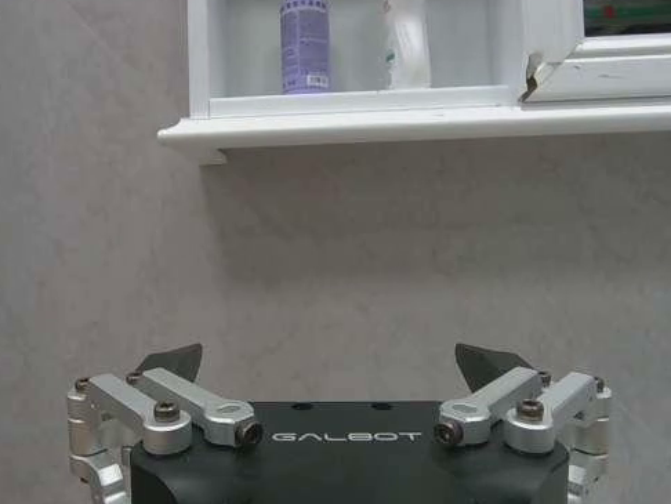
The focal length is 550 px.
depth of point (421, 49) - 475 mm.
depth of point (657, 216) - 552 mm.
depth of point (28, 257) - 560 mm.
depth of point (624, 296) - 554 mm.
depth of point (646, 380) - 557 mm.
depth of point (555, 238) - 553 mm.
